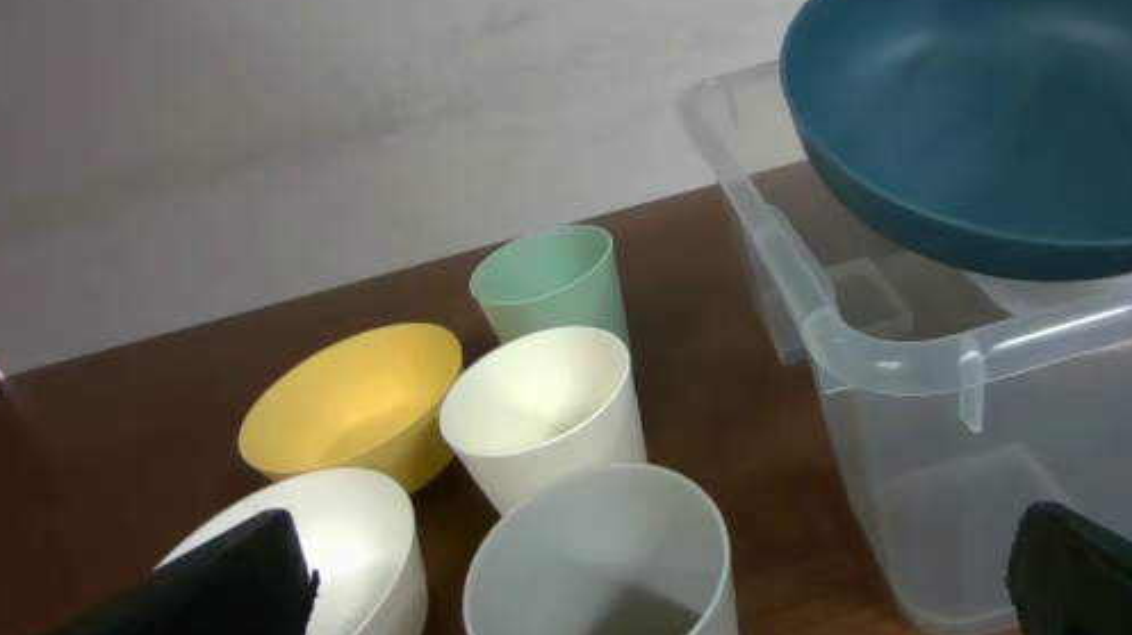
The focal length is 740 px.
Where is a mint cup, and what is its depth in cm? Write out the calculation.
Pixel: (520, 276)
Edges: (470, 284), (618, 284)
Size in pixels = 618 - 470 = 148 px
Actual size ≈ 7.7 cm
Depth = focal length * actual size / size in pixels = 740 * 7.7 / 148 = 38.5 cm
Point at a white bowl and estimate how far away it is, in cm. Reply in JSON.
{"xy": [349, 504], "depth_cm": 32.6}
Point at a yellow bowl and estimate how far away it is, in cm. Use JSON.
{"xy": [342, 413], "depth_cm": 42.9}
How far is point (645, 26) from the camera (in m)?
0.560
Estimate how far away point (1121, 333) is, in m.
0.171
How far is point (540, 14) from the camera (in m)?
0.548
